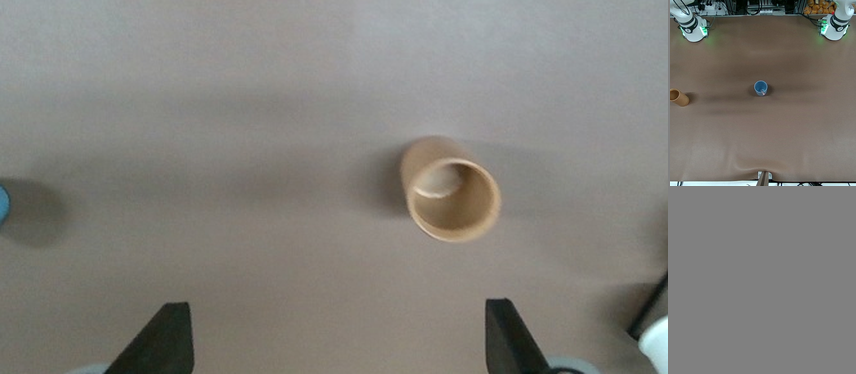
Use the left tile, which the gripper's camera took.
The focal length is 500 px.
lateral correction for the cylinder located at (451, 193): Right.
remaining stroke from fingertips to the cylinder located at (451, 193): 37.0 centimeters.
